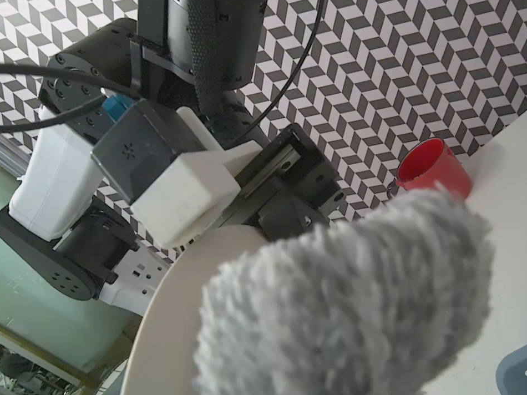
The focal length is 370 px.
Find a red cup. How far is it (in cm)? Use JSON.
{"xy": [433, 168], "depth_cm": 56.9}
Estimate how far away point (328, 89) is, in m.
0.642
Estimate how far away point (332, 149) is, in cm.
69.6
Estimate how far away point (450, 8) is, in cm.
56.7
